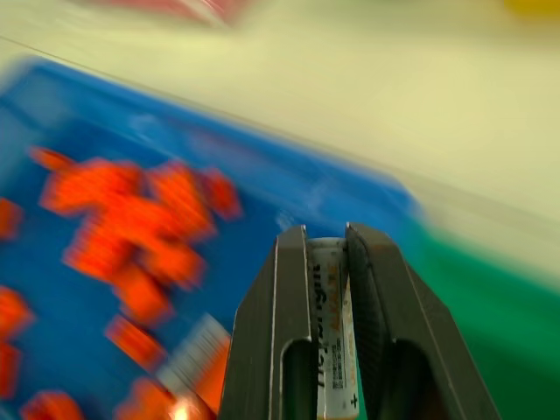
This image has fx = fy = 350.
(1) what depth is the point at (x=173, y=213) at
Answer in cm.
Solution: 24.4 centimetres
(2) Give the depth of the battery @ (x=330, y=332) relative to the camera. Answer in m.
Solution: 0.089 metres
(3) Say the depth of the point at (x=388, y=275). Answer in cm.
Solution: 6.8 centimetres
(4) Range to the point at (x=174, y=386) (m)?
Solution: 0.194 metres
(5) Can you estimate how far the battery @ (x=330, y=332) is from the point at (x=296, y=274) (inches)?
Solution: 1.2 inches
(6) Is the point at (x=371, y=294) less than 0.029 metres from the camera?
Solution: No
